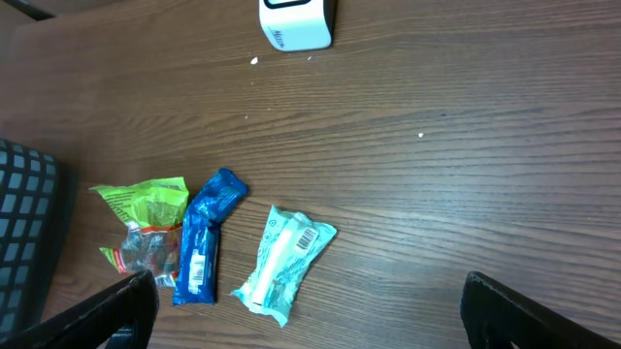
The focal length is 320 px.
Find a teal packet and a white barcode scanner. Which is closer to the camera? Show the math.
Teal packet: at (296, 237), depth ≈ 35.3 cm
White barcode scanner: at (296, 19), depth ≈ 39.0 cm
Depths: 35.3 < 39.0
Closer: teal packet
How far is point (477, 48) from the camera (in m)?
0.354
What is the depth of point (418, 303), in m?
0.323
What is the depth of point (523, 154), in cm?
31.5
